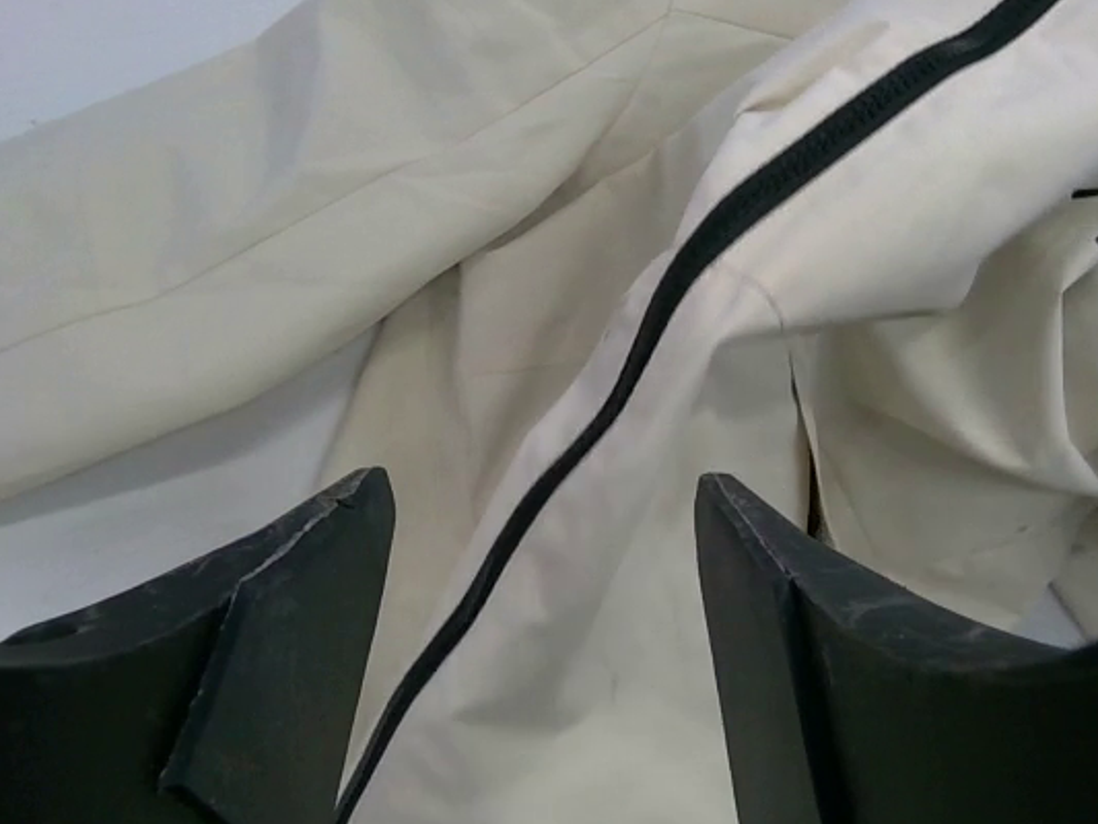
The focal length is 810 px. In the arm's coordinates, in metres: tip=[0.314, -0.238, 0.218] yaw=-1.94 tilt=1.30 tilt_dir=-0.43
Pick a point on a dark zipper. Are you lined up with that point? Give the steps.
Dark zipper: pixel (925, 71)
Going straight down, the gripper lands at: (504, 555)
Gap right in the image: about 0.094 m
Gap up in the image: about 0.111 m
Image right, in the arm's axes = (cos(yaw), sin(yaw)) = (cos(-1.94), sin(-1.94)) = (-0.361, -0.933)
Image up, in the arm's axes = (-sin(yaw), cos(yaw)) = (0.933, -0.361)
Move = gap right * image right + gap up * image up = 0.094 * (-0.361, -0.933) + 0.111 * (0.933, -0.361) = (0.070, -0.128) m
New position = tip + move = (0.314, -0.238) + (0.070, -0.128) = (0.384, -0.366) m
Length of the move = sqrt(0.070^2 + (-0.128)^2) = 0.146 m
Lined up (within 0.02 m)? 0.146 >= 0.02, so no
